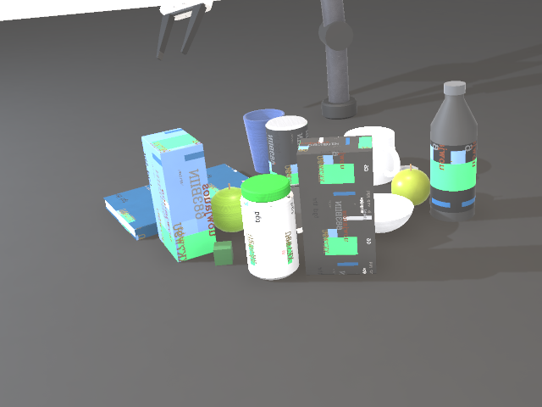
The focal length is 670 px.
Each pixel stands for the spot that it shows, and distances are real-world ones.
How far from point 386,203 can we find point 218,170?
346mm

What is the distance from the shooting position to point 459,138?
943mm

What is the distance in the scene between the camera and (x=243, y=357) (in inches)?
29.18

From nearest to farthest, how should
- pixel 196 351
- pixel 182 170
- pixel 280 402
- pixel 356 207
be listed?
1. pixel 280 402
2. pixel 196 351
3. pixel 356 207
4. pixel 182 170

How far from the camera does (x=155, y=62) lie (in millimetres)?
2326

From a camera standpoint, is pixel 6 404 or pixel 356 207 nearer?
pixel 6 404

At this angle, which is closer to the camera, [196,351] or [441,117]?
[196,351]

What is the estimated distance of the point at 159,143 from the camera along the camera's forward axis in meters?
0.930

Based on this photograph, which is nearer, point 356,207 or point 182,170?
point 356,207

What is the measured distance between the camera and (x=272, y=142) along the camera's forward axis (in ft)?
3.796

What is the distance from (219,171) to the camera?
1227 millimetres

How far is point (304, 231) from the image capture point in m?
0.866

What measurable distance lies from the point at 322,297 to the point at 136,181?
1.858 feet

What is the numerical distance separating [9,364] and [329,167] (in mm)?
444

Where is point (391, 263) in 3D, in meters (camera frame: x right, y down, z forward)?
(0.163, 0.081, 0.901)

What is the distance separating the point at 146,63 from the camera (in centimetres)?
232.7

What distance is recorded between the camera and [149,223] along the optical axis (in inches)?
41.17

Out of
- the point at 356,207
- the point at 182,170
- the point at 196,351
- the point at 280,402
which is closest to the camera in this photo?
the point at 280,402

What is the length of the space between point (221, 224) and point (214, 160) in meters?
0.358

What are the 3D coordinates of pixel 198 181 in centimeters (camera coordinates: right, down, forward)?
(-10.1, -3.1, 92.9)

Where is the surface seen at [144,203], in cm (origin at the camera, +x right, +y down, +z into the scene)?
(-21.3, 0.1, 112.0)

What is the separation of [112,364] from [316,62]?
4.951ft

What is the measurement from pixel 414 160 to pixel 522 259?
39.9cm
